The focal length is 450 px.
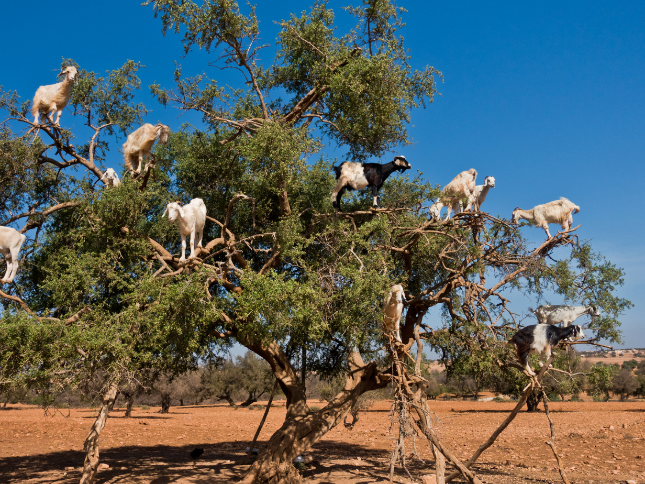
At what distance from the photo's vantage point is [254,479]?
8.37 m

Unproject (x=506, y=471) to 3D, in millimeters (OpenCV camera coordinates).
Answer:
(4307, 5406, 10897)

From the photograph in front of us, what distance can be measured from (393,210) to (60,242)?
672 cm

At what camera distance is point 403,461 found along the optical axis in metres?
5.90

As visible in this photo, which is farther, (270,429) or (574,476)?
(270,429)

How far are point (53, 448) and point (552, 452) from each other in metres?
14.9

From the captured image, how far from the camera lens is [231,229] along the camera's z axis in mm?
10487

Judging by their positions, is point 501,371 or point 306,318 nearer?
point 306,318

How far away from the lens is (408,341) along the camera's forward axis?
384 inches

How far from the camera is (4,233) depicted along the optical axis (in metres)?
6.66

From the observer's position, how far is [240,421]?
21979 mm

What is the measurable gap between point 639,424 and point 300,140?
18231 millimetres

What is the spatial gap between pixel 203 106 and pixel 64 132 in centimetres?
294

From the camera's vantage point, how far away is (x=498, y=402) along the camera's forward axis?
3506cm

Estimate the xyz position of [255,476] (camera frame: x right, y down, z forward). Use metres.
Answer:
(-1.28, 4.43, 8.41)

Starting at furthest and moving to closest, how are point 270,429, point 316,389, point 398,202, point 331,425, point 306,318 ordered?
point 316,389, point 270,429, point 398,202, point 331,425, point 306,318

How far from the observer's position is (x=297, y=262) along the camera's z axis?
8.92m

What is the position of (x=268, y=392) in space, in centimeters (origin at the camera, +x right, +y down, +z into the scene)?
(-448, 1243, 3680)

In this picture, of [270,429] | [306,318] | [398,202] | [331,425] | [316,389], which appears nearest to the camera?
[306,318]

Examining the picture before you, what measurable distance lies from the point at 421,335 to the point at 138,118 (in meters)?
8.19

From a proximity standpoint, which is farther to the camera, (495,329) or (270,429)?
(270,429)

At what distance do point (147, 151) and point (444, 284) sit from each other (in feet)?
20.8

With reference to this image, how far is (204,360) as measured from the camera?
31.8 ft
